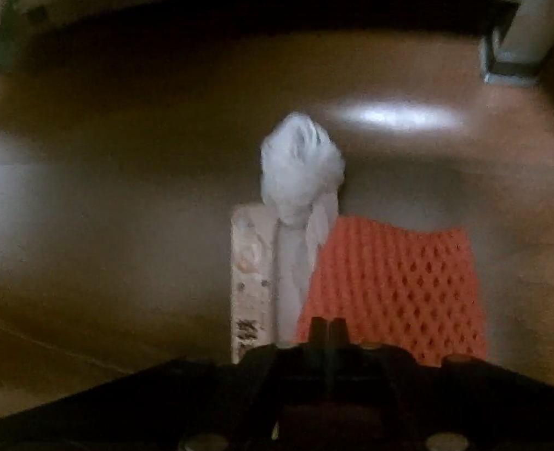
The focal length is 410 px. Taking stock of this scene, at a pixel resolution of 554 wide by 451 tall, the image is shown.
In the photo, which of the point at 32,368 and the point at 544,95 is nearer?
the point at 544,95

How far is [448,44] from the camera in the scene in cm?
21.4

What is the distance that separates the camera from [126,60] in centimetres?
27.3

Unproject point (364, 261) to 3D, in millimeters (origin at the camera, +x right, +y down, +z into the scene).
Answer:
(36, 15, 164)

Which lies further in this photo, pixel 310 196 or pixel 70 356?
pixel 70 356

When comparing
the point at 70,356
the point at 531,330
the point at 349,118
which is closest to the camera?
the point at 531,330

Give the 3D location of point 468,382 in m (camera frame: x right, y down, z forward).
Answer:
(0.038, 0.032, 0.072)

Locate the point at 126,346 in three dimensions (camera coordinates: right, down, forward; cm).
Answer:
(-9.8, 7.6, 24.0)

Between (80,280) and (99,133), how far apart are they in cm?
10.3

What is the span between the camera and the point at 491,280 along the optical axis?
192 millimetres

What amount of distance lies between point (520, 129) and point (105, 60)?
0.294 m

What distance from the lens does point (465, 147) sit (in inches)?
8.04

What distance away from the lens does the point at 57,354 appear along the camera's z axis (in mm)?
256

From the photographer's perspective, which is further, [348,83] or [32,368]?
[32,368]

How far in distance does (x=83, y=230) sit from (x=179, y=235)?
0.261ft

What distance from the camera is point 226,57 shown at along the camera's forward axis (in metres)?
0.250

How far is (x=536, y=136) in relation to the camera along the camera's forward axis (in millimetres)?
194

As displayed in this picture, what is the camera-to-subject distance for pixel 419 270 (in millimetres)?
161

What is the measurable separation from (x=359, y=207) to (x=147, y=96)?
0.162m

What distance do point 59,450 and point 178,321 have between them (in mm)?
185

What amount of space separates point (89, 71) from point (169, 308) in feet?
0.641

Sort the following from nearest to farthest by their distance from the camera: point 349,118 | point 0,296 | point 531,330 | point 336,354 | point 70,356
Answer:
point 336,354, point 531,330, point 349,118, point 70,356, point 0,296

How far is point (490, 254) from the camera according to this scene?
0.194 metres
